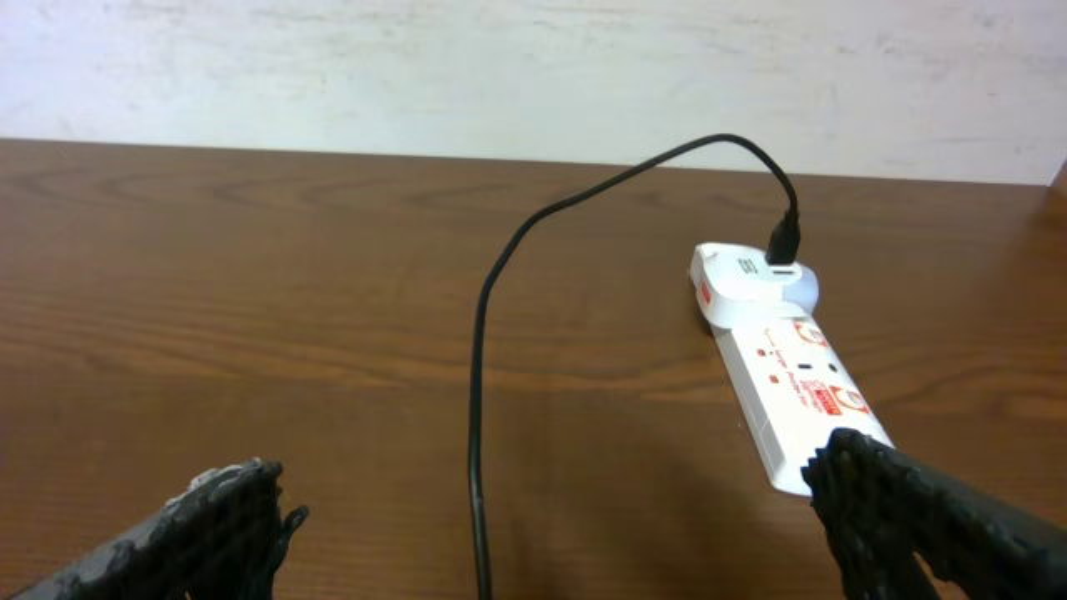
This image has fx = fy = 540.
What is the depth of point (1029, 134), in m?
0.556
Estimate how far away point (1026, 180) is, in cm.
58.5
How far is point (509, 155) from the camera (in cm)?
59.7
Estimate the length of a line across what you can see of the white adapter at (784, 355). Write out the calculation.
Physical span ≈ 6.1 cm
Edge pixels: (733, 379), (824, 338)
Apparent span = sqrt((824 - 733)^2 + (379 - 338)^2) = 100 px
